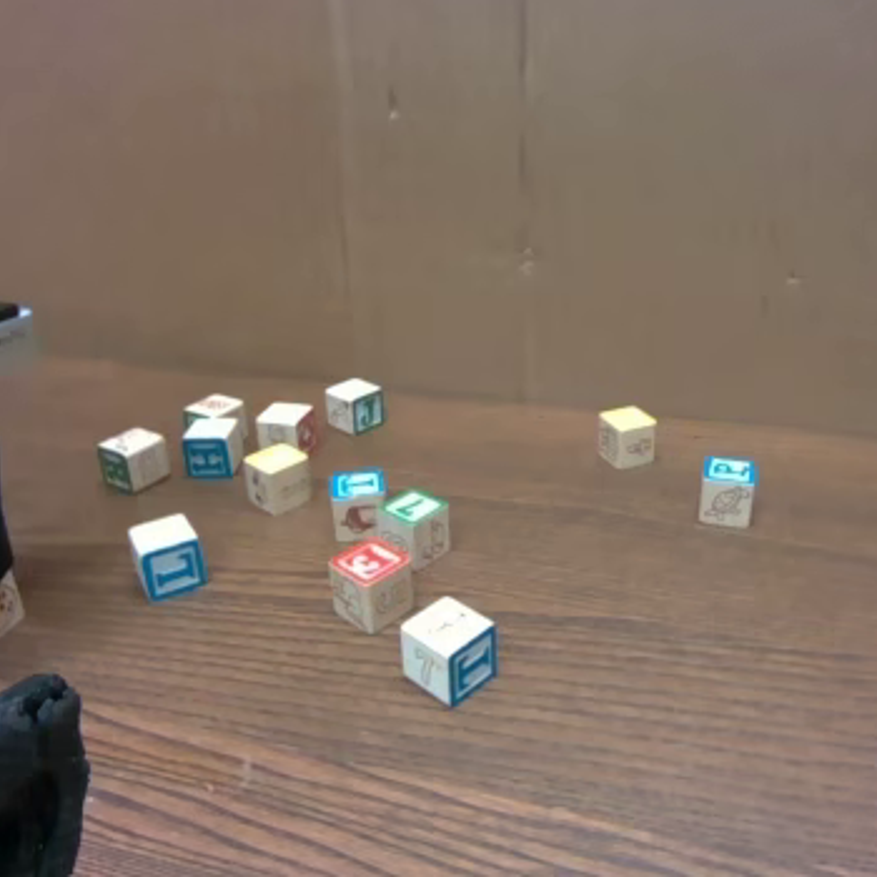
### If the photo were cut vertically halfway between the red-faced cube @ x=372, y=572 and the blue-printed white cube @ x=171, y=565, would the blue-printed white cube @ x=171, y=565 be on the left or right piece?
Left

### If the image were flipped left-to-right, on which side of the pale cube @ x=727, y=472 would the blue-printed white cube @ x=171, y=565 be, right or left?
Right

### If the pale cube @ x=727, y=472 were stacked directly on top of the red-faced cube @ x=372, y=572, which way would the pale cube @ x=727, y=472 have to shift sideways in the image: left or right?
Left

